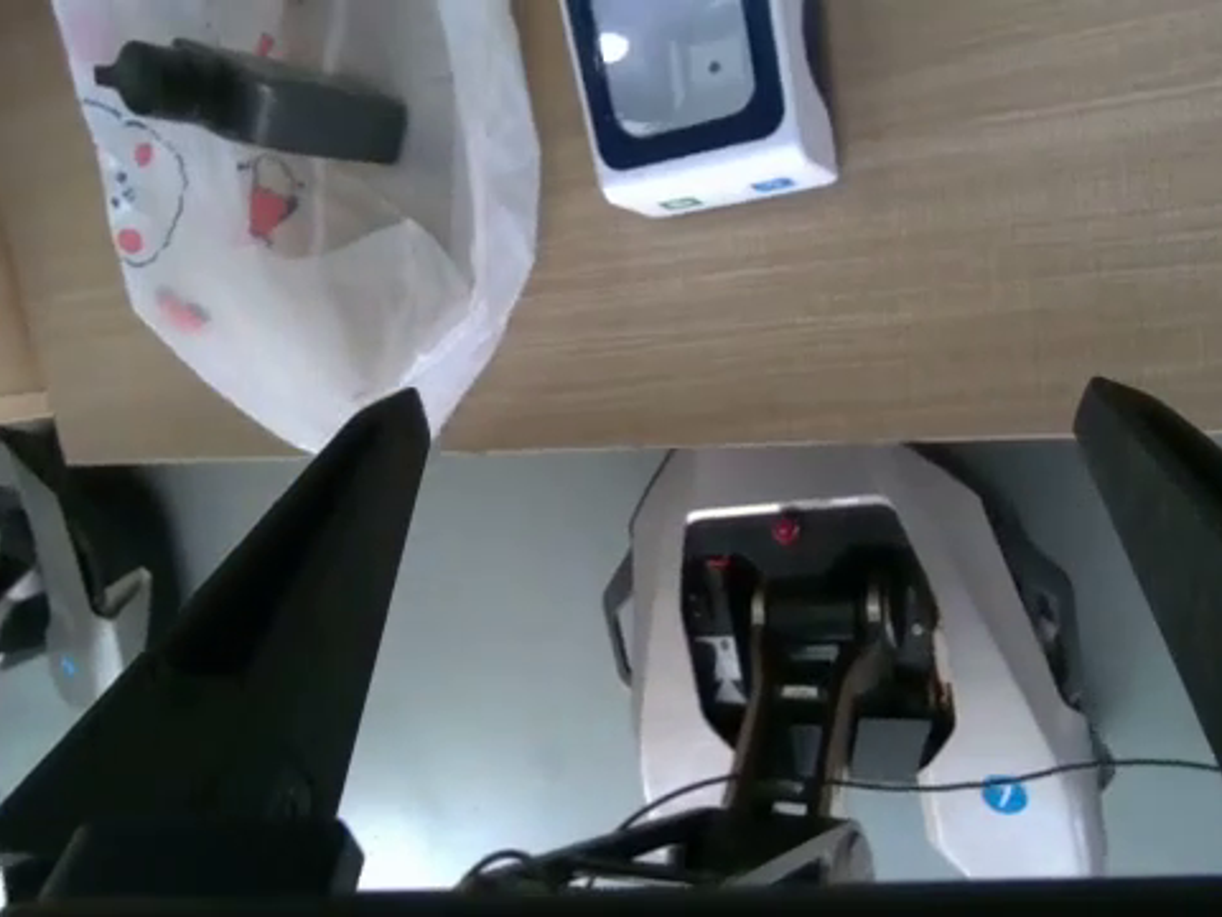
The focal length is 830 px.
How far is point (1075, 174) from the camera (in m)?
0.333
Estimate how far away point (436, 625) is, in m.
1.582
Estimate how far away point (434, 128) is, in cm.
45.7
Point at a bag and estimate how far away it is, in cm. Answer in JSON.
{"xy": [324, 276], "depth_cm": 50.5}
